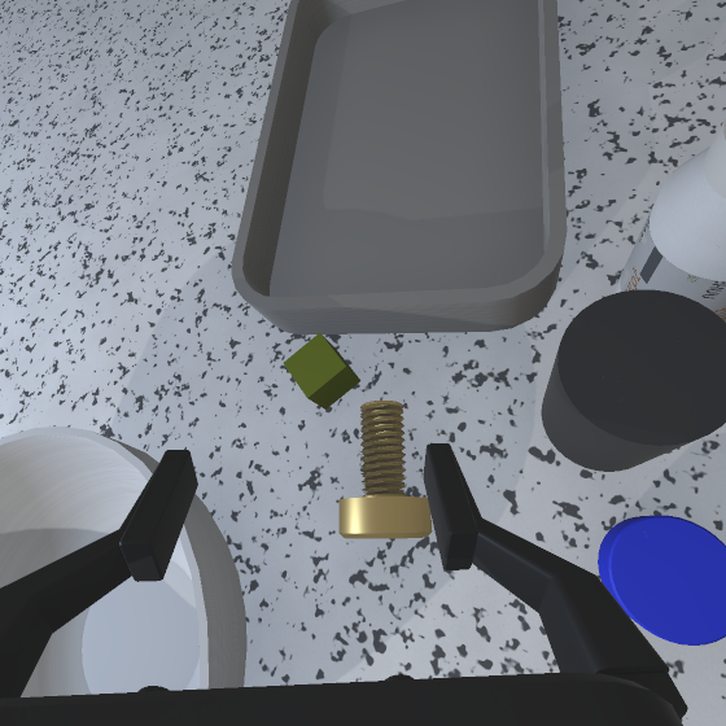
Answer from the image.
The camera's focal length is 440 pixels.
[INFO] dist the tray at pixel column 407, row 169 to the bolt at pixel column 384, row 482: 182 millimetres
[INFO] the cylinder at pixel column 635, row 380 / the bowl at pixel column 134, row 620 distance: 244 millimetres
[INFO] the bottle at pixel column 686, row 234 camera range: 134 millimetres
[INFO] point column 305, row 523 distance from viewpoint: 212 millimetres
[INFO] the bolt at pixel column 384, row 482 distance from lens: 183 millimetres
